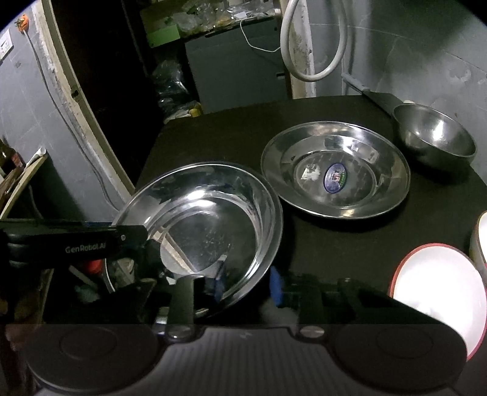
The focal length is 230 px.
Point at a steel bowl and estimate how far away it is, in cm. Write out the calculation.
Position in the image: (208, 216)
Endpoints: (157, 273), (265, 179)
Span in pixels = sqrt((265 - 157)^2 + (273 - 179)^2) = 143 px
Actual span ≈ 12.0 cm
Depth = focal length * actual span / span in pixels = 230 * 12.0 / 143 = 19.3 cm
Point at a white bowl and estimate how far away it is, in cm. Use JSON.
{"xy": [435, 279], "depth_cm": 10.7}
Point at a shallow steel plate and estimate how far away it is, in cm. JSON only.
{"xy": [332, 169], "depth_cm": 22.8}
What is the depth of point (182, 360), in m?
0.042
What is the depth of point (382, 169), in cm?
20.4
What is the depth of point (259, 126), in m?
0.323
